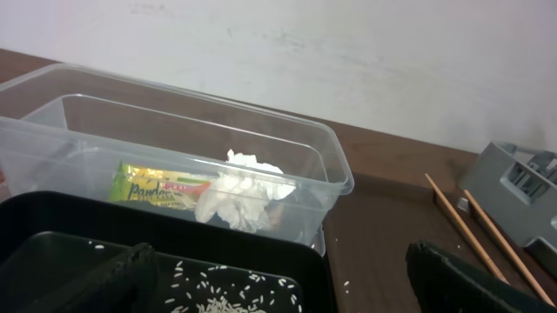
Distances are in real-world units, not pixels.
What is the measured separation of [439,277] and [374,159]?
1.600 ft

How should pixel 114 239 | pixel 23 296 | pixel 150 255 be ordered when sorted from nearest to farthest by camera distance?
pixel 150 255 < pixel 23 296 < pixel 114 239

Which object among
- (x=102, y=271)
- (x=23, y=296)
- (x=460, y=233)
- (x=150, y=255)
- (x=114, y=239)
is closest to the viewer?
(x=102, y=271)

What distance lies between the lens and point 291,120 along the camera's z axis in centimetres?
34.9

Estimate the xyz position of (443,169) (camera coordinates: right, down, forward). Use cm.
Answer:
(33.9, 2.7, 58.6)

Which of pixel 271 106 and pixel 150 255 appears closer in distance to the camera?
pixel 150 255

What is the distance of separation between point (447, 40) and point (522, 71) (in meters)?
0.202

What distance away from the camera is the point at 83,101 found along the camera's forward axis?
325mm

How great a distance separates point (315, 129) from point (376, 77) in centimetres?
32.3

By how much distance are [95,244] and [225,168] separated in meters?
0.141

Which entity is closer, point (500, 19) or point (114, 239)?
point (114, 239)

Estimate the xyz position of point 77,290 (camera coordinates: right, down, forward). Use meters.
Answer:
(-0.046, 0.030, 0.063)

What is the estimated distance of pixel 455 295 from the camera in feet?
0.217

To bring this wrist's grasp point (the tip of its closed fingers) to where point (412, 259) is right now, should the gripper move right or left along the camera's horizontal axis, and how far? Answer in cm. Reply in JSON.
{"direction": "right", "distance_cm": 4.2}

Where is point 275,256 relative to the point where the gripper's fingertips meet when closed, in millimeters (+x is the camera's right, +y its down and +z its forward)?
(-4, 61, 171)

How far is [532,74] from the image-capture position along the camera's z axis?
612 millimetres

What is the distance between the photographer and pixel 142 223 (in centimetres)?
25.1

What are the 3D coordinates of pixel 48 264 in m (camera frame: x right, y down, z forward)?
(-0.188, 0.087, 0.227)

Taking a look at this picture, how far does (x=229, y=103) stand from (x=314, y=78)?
29.6 centimetres

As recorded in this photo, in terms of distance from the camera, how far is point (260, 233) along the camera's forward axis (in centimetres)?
28.7

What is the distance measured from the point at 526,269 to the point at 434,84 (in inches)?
15.20

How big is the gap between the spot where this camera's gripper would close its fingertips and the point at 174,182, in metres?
0.177

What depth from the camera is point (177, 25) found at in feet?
1.695

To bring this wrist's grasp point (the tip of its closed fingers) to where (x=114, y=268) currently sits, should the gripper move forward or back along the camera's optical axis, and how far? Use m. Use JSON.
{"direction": "back", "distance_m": 0.021}

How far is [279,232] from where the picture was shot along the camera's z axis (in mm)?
288

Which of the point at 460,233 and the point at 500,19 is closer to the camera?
the point at 460,233

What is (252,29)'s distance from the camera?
0.529m
